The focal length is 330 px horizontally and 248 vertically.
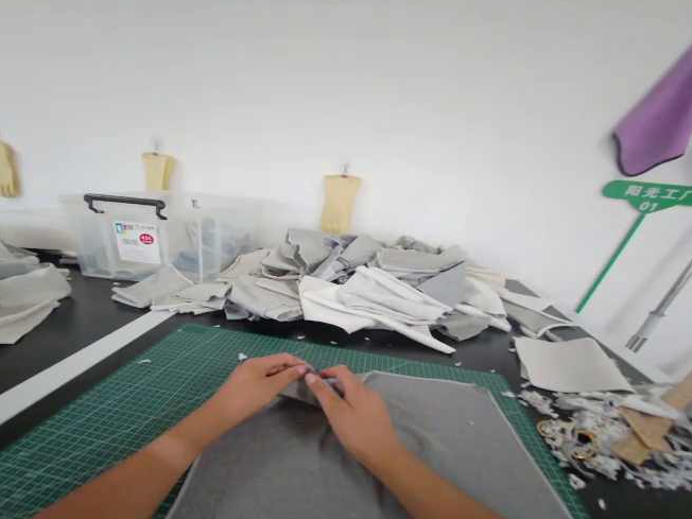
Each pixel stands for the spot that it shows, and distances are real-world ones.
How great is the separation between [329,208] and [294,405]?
1.006 m

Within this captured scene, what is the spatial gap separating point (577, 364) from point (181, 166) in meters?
1.474

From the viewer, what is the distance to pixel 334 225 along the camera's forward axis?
129.7 cm

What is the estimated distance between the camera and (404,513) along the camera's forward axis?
289mm

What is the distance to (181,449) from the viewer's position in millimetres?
269

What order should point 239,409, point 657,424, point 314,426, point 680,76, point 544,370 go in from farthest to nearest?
1. point 680,76
2. point 544,370
3. point 657,424
4. point 314,426
5. point 239,409

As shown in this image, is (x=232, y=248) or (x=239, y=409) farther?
(x=232, y=248)

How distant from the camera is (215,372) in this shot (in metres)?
0.481

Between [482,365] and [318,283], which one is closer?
[482,365]

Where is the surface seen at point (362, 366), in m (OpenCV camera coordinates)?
(0.028, 0.247, 0.550)

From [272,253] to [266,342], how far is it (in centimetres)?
43.6

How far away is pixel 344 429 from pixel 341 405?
3.2cm

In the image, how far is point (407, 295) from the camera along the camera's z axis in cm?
76.0

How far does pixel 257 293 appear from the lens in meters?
0.695

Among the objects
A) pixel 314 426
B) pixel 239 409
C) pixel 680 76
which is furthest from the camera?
pixel 680 76

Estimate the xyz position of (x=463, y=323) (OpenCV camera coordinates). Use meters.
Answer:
(0.258, 0.190, 0.736)

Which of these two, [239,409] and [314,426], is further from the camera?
[314,426]

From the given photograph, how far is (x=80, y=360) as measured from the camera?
1.510ft

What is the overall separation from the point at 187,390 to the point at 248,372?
13.2 cm

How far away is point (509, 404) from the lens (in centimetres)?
50.5

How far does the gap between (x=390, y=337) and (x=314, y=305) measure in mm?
196

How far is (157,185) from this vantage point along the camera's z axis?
1.351 m

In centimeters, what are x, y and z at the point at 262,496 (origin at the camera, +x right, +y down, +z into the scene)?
(-8.2, 31.2, 28.4)
